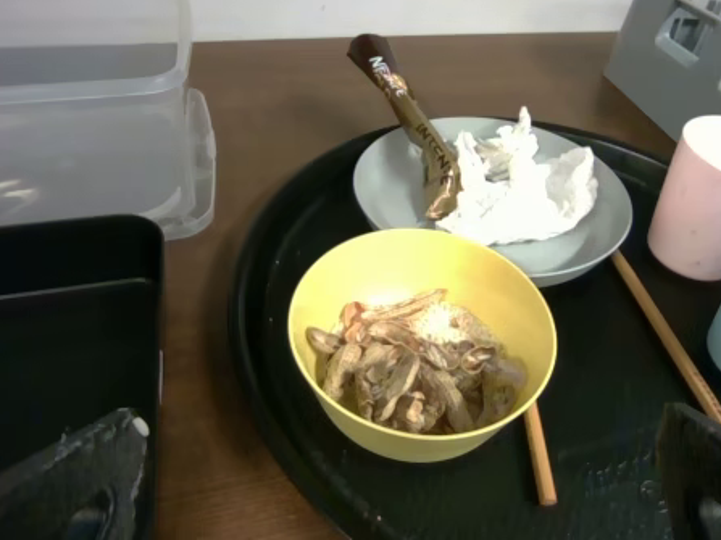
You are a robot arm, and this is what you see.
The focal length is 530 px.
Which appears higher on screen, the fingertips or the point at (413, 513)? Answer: In the photo, the fingertips appear higher than the point at (413, 513).
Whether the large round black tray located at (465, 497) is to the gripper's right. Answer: Yes.
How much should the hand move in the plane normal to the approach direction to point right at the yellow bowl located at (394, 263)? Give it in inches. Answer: Aligning the claw with the yellow bowl located at (394, 263) in the end effector's frame takes 0.2 inches left and 2.2 inches down.
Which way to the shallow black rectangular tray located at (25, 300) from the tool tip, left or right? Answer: I'd say left.
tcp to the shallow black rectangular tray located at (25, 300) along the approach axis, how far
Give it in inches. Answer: The shallow black rectangular tray located at (25, 300) is 6.7 inches ahead.
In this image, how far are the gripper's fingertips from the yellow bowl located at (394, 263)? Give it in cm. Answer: 18.7 centimeters in a straight line.
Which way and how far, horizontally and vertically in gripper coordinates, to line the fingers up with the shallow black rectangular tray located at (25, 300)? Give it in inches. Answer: Aligning the claw with the shallow black rectangular tray located at (25, 300) in the gripper frame takes 8.1 inches left and 3.0 inches down.
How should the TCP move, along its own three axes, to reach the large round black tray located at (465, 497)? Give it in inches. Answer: Measured from the fingertips in the gripper frame, the large round black tray located at (465, 497) lies 1.1 inches right, 4.9 inches down and 3.4 inches forward.
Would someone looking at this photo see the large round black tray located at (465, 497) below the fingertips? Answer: Yes.
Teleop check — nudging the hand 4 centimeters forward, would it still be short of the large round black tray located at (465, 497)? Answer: Yes.
